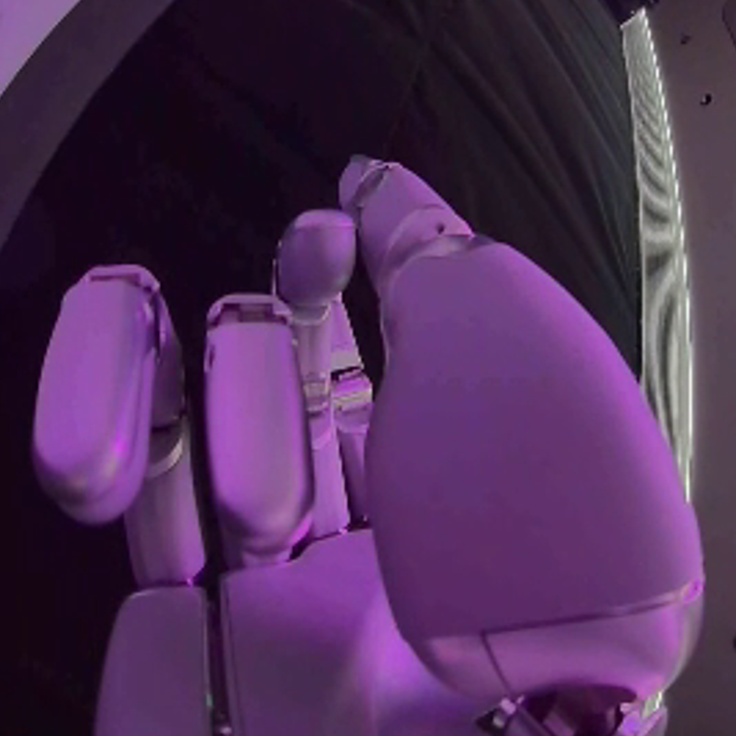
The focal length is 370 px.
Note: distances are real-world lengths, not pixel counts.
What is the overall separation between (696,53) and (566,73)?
1.372 meters

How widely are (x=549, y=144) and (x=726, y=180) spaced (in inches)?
44.51

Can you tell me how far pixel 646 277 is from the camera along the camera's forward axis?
4.589 ft

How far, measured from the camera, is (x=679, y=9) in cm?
153.2

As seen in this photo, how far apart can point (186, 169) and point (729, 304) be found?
1.911 meters

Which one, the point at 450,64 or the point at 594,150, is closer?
the point at 450,64

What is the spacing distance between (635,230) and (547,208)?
2.792 ft

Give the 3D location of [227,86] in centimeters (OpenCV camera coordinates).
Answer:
(-26.4, -39.4, 56.4)

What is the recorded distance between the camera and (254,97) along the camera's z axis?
0.590m

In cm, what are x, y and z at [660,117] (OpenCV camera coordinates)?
(176.4, -118.2, 157.1)

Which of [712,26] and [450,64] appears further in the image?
[712,26]

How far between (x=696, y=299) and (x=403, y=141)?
1.501m

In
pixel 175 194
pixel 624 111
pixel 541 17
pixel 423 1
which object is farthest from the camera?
pixel 624 111

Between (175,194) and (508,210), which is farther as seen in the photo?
(508,210)

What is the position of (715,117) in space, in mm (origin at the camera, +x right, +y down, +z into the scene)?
(1880, -1042, 1238)

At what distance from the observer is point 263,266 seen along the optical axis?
0.603 meters

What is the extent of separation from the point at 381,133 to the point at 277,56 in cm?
25.7

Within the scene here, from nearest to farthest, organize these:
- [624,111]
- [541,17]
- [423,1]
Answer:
[423,1] → [541,17] → [624,111]

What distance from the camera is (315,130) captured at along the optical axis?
652mm

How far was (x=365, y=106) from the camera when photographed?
706 millimetres

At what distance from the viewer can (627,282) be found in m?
1.325

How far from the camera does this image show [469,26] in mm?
892

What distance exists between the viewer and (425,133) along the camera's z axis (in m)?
0.787
